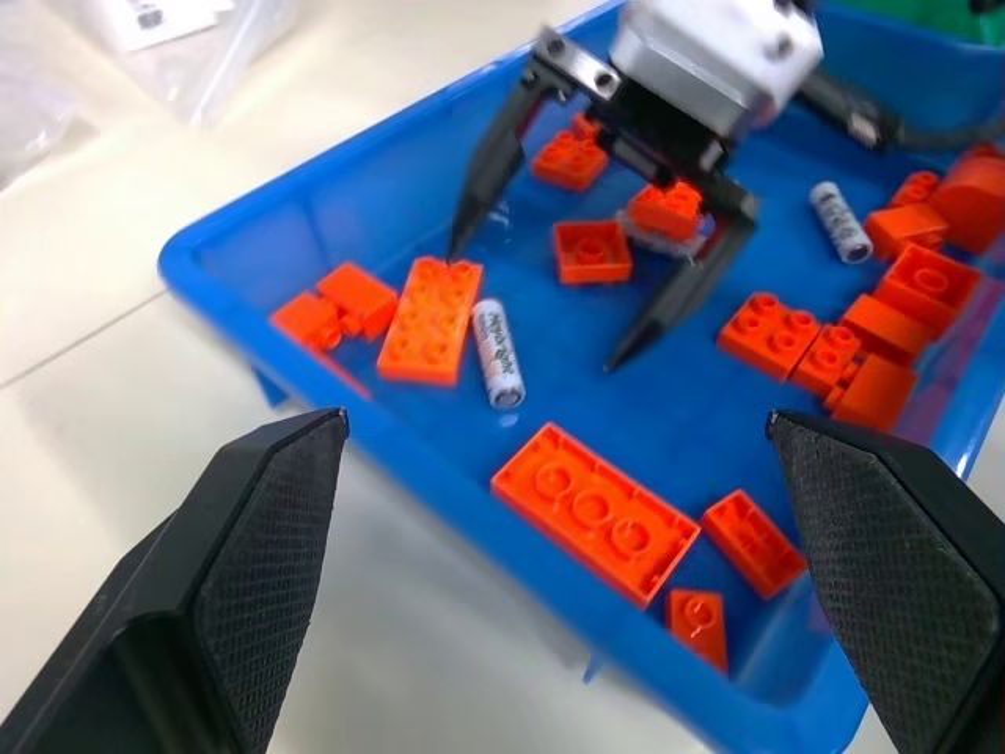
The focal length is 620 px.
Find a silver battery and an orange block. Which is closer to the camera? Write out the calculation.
Silver battery: pixel (507, 391), depth ~ 22.1 cm
Orange block: pixel (605, 519), depth ~ 18.6 cm
Compare the depths: 18.6 < 22.1
Answer: orange block
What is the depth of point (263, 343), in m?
0.179
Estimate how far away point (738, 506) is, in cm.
19.1
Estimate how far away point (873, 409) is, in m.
0.212
